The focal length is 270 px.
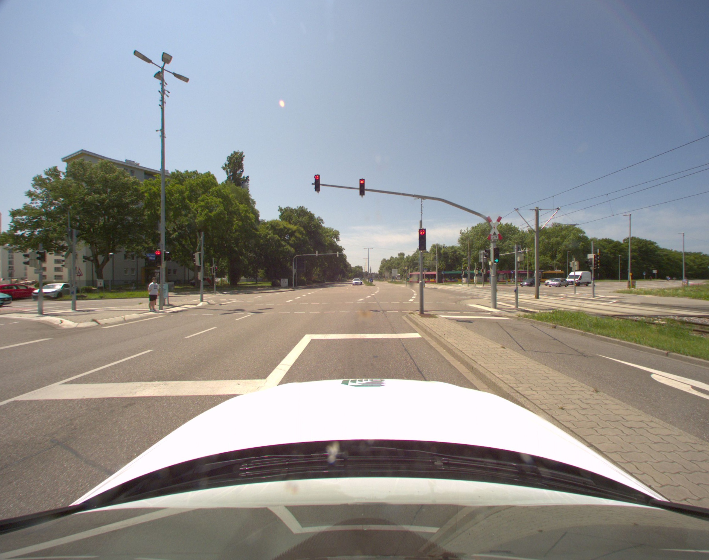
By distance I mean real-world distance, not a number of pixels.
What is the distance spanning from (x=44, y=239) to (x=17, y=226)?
4584 millimetres

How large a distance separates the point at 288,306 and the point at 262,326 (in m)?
6.06

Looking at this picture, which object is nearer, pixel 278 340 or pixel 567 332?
pixel 278 340

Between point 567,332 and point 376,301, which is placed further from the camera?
point 376,301

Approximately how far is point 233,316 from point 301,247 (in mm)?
39429

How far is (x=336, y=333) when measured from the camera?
290 inches

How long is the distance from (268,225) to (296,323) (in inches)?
1590

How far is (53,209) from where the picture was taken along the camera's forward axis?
33.3 meters

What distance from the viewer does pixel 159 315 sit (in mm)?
12252

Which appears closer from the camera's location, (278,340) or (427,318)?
(278,340)

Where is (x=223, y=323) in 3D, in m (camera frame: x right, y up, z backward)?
(-4.88, -1.57, -9.49)

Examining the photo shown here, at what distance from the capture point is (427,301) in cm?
1692

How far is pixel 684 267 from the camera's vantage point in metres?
43.0

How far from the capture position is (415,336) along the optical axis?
687 centimetres

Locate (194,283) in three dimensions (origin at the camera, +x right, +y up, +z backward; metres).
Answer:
(-30.93, -0.98, -49.72)

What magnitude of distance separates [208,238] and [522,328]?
41.2 m

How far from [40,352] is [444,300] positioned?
57.2ft

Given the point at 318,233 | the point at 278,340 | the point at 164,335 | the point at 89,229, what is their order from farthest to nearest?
the point at 318,233 → the point at 89,229 → the point at 164,335 → the point at 278,340

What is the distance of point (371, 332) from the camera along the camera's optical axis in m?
7.35

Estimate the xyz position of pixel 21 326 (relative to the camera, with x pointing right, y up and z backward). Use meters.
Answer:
(-12.73, -1.78, -10.00)

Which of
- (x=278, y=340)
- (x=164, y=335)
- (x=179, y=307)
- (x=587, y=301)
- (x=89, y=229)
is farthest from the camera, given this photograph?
(x=89, y=229)

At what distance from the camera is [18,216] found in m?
33.1

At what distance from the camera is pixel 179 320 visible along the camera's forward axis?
33.8 ft
